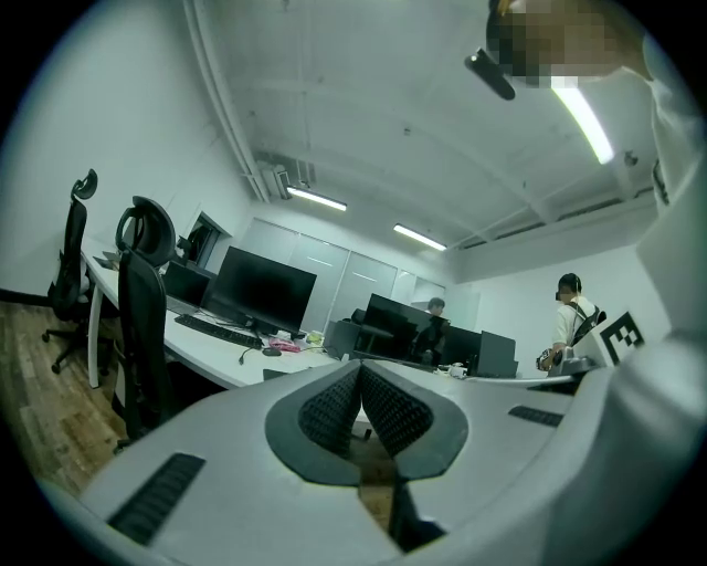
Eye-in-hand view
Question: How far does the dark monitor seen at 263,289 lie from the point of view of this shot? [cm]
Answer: 88 centimeters

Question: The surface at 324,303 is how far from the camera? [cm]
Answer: 330 centimeters

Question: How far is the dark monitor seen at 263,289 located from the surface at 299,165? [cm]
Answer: 324 centimeters

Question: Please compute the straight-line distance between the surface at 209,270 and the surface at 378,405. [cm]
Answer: 425 centimeters

